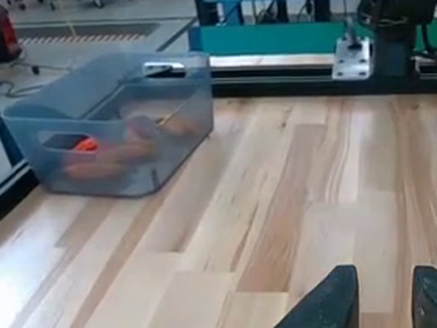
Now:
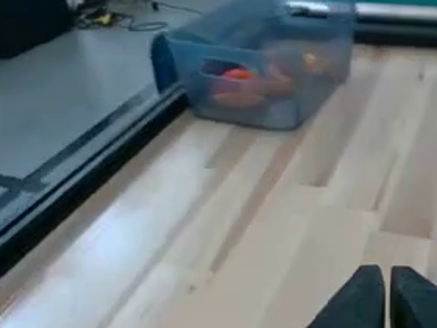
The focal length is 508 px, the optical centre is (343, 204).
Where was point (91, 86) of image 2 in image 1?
out of view
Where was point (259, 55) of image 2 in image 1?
[108, 125]
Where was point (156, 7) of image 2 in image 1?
[37, 70]
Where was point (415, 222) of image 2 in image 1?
[273, 276]
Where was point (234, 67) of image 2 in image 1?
[84, 138]
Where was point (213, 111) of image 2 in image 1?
[64, 185]
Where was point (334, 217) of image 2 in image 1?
[191, 283]
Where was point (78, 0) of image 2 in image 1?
out of view
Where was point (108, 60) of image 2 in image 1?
out of view
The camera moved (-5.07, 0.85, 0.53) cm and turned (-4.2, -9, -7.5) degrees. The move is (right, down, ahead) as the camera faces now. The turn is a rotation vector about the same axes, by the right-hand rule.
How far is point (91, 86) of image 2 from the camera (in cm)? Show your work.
Same point in image 1: out of view, so can't triangulate
Depth ≈ 274.5 cm
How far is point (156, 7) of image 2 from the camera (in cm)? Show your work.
Same point in image 1: (37, 70)
Lens distortion: small
With the camera's turn undone = (37, 70) rotated by (4.2, 9, 7.5) degrees = (152, 9)
Shift in x = 152 - 156 = -4 px, too small to triangulate
Depth ≈ 378.5 cm
